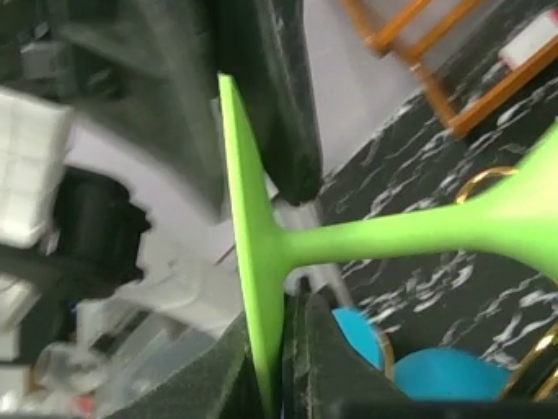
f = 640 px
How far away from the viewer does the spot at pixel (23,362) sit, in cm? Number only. 210
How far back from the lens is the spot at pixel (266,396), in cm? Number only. 11
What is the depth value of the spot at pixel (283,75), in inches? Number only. 6
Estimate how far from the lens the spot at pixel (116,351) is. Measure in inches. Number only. 48
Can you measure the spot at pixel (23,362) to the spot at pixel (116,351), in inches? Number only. 41
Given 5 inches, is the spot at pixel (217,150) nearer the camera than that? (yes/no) No.
